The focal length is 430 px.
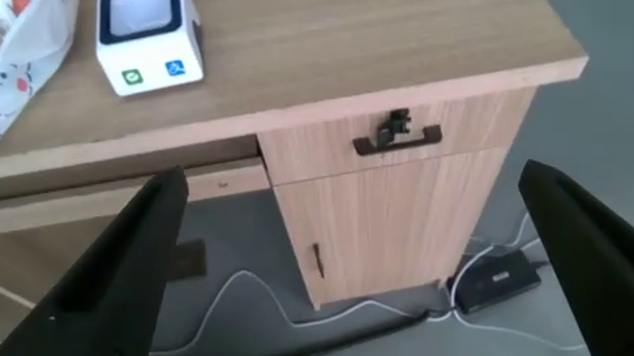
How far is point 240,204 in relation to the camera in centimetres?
121.9

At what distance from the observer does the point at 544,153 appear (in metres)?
1.31

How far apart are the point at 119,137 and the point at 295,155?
0.20 metres

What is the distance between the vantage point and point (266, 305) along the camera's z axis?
1.05 m

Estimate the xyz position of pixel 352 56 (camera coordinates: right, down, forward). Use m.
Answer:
(0.039, -0.132, 0.473)

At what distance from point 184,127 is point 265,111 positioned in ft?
0.27

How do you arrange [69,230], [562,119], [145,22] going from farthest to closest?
[562,119] > [69,230] > [145,22]

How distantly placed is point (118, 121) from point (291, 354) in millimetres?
735

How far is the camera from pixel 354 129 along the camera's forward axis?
19.55 inches

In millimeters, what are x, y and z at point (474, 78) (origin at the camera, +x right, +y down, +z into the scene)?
(162, -102, 443)

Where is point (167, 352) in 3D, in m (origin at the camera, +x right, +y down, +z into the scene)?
(-0.360, 0.421, 1.001)

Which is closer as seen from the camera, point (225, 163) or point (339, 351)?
point (225, 163)

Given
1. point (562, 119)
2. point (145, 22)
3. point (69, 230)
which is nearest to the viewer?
point (145, 22)

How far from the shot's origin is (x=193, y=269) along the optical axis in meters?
1.11

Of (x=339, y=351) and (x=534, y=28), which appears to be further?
(x=339, y=351)

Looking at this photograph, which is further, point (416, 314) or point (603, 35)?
point (603, 35)

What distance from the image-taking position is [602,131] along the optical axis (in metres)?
1.35

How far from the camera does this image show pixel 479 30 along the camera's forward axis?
1.582 feet

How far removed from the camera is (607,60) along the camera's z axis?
1514 mm

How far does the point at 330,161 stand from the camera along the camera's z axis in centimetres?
54.2

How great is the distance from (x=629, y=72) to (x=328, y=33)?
1467mm

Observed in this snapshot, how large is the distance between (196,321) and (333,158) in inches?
27.74

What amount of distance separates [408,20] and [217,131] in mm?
257
